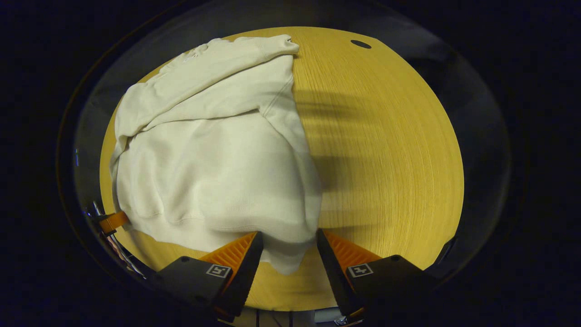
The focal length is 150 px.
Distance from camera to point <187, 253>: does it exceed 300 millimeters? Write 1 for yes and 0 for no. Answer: 0
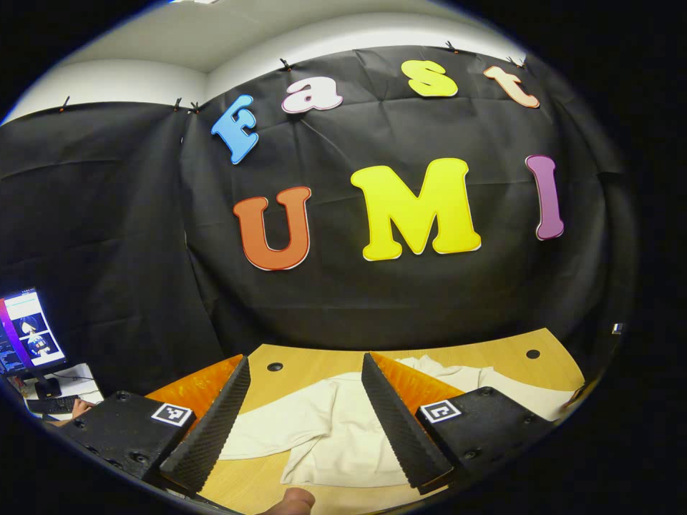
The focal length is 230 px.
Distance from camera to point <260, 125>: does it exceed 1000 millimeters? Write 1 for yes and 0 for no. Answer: 0
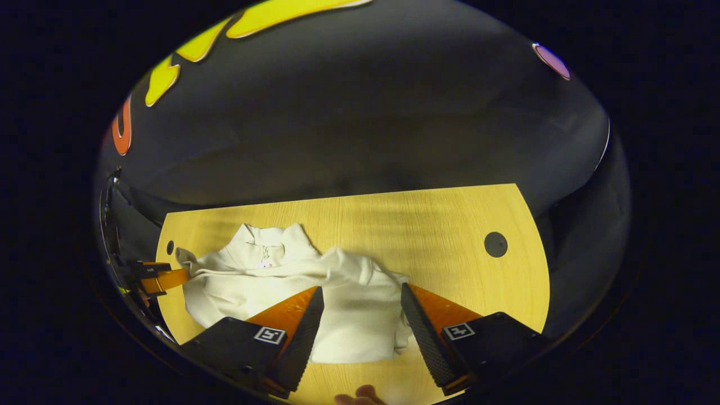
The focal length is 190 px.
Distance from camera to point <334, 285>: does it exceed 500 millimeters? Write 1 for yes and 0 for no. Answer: 0
